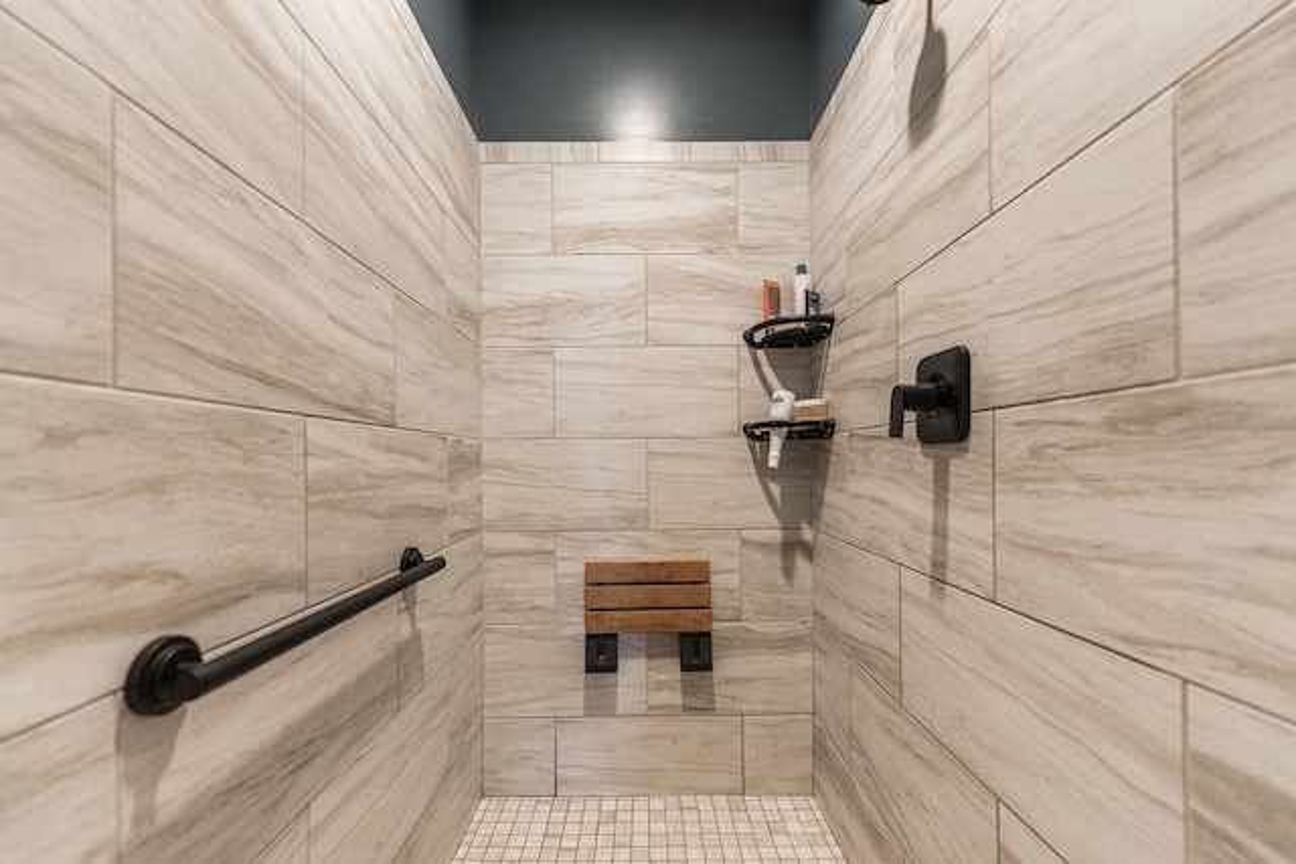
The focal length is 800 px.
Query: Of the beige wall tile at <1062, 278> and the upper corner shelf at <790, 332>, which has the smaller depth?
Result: the beige wall tile
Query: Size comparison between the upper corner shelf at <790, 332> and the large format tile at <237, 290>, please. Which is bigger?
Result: the large format tile
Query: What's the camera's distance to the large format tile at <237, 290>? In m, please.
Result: 1.23 m
